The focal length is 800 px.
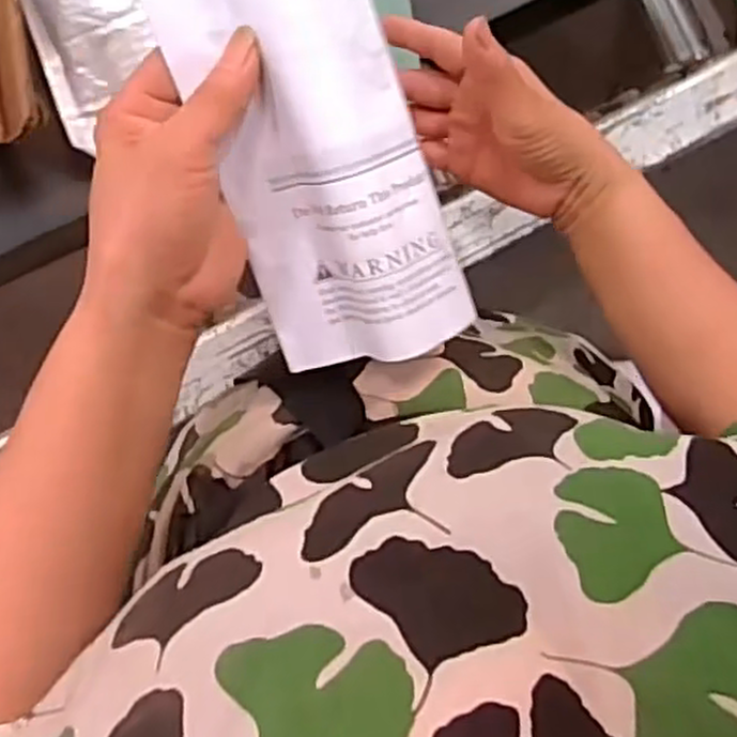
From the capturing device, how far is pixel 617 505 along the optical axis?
0.250 m

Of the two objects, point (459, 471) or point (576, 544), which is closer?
point (576, 544)

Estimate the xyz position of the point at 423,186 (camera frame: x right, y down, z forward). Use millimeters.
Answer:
(26, -83, 346)

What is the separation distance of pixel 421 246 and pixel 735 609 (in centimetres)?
18.7

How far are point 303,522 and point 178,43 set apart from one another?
0.191 metres

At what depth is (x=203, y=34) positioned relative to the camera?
309mm

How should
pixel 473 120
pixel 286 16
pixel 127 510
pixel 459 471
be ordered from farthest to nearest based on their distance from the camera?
pixel 473 120 → pixel 127 510 → pixel 286 16 → pixel 459 471

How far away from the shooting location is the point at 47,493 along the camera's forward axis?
0.325 m

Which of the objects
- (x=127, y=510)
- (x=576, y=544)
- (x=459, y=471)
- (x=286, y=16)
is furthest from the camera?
(x=127, y=510)

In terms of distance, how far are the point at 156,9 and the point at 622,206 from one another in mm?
249

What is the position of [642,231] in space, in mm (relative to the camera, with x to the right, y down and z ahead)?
(147, -75, 407)

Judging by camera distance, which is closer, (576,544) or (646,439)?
(576,544)

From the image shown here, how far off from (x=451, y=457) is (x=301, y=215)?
0.131 metres

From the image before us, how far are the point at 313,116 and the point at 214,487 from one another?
183 millimetres

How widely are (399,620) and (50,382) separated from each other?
0.542 ft

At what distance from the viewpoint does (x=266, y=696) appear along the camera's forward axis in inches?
9.32

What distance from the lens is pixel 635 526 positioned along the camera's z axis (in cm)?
24.5

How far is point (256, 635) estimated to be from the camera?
248mm

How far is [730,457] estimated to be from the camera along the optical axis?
0.265 metres

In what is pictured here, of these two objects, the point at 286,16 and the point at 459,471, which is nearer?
the point at 459,471

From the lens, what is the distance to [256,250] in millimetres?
355

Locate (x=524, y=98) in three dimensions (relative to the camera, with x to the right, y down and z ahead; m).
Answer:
(0.079, -0.135, 0.375)

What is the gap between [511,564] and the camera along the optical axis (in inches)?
9.67
